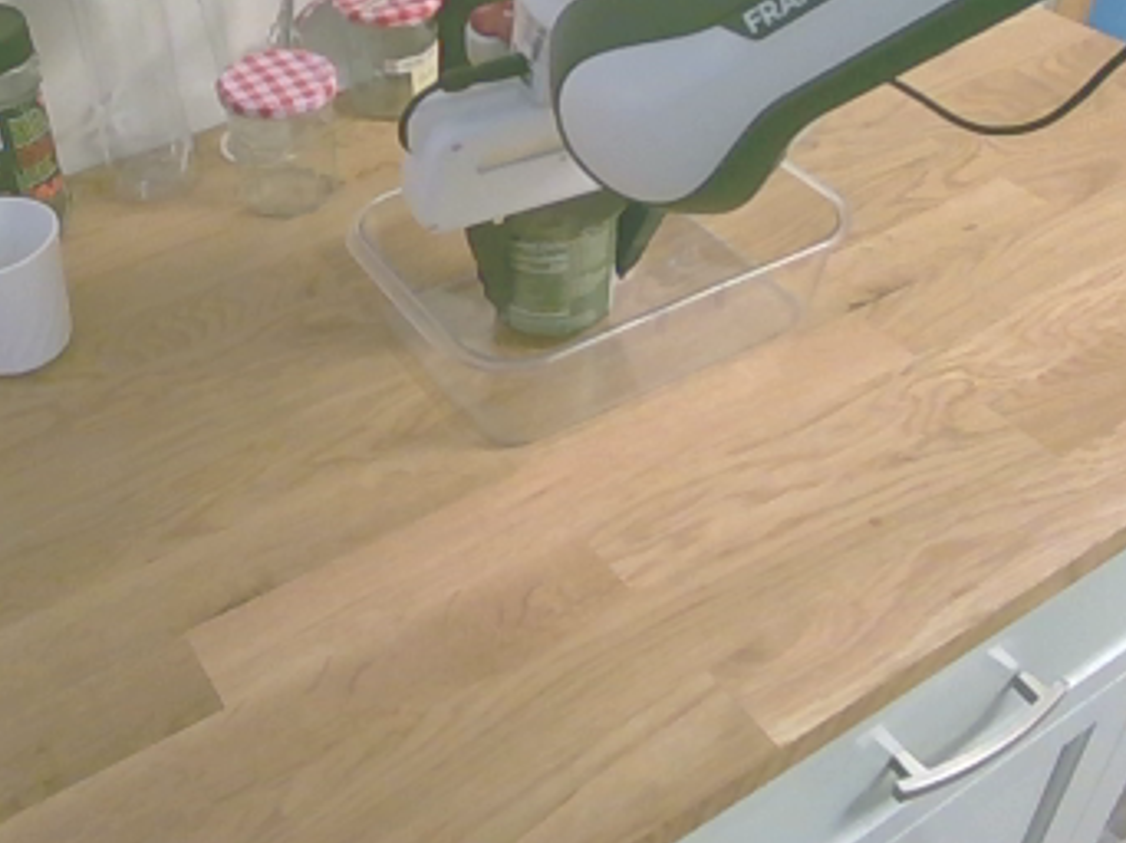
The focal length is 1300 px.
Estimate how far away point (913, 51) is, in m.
0.404
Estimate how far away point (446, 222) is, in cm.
67.7
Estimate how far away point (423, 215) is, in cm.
66.9
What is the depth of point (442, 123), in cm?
63.6
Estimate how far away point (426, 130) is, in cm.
64.1
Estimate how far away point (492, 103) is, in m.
0.640
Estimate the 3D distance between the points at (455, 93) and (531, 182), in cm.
7.7
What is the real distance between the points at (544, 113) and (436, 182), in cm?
6.4
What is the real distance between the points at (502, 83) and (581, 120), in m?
0.148
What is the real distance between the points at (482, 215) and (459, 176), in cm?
3.8
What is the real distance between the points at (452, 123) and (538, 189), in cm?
7.5
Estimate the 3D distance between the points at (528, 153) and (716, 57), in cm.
22.3
